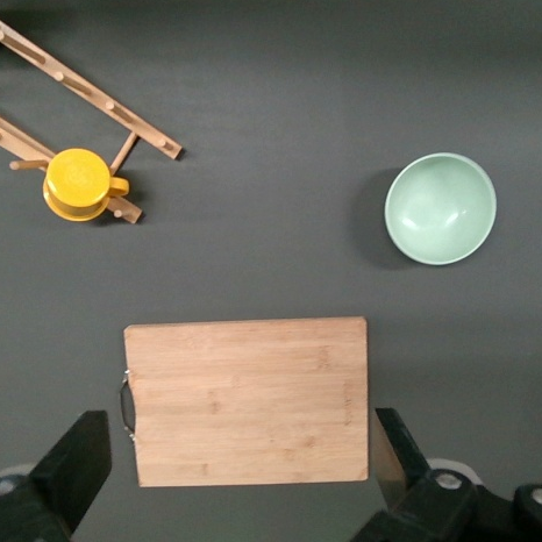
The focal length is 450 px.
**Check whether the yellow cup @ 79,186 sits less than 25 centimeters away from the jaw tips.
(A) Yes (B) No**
B

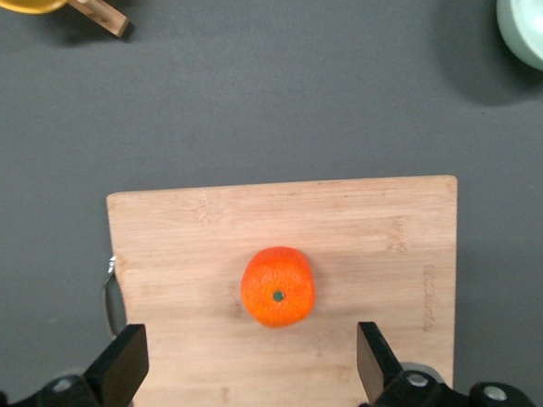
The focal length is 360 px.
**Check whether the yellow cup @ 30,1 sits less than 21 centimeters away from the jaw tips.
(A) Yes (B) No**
B

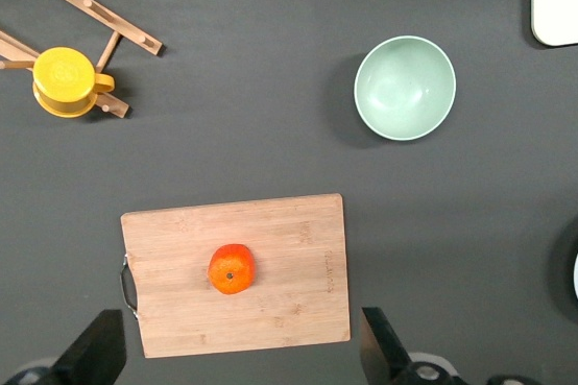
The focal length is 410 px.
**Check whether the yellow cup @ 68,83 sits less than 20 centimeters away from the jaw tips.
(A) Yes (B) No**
B

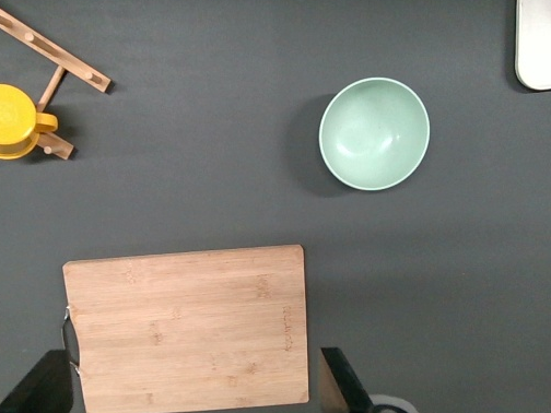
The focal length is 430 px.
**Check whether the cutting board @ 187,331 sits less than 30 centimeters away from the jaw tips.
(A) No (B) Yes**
A

